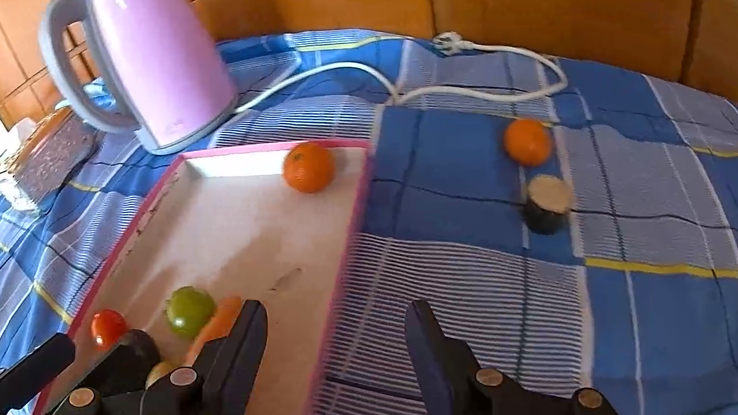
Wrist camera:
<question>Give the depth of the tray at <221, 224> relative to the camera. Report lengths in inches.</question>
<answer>10.9 inches</answer>
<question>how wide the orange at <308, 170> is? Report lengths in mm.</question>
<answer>38 millimeters</answer>
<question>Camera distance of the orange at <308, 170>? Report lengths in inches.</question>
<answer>10.2 inches</answer>
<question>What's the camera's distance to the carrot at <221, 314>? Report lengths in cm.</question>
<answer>19.2 centimeters</answer>
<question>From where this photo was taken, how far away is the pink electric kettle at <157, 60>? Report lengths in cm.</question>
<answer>31.7 centimeters</answer>
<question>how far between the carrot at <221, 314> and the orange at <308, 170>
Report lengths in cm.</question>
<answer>12.0 centimeters</answer>
